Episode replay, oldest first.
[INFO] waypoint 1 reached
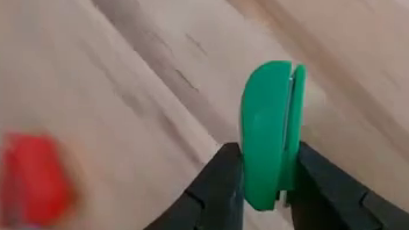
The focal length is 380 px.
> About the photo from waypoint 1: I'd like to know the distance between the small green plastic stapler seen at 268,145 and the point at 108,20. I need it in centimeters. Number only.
11.6
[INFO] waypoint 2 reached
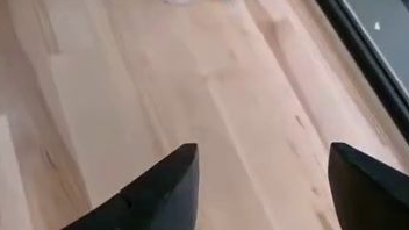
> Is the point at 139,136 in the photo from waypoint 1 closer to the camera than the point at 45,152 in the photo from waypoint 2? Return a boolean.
true
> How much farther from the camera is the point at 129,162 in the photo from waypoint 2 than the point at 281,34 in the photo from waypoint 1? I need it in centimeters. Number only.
18.5
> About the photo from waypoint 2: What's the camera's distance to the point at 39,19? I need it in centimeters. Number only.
37.9
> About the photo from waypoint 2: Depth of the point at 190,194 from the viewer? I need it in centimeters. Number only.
9.2
